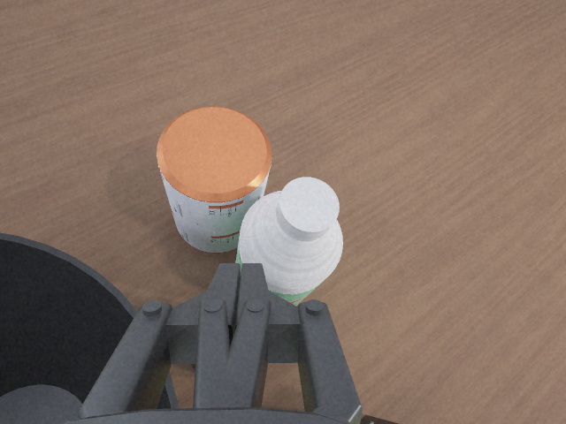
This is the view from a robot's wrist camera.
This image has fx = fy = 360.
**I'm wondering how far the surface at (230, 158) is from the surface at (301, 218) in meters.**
0.081

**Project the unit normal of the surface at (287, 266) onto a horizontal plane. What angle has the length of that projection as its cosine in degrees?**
32

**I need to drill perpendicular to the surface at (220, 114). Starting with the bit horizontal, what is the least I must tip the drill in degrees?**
90

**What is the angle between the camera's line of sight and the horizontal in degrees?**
64

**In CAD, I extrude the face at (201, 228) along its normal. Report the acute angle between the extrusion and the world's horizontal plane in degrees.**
0

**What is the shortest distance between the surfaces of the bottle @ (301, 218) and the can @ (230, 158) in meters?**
0.007

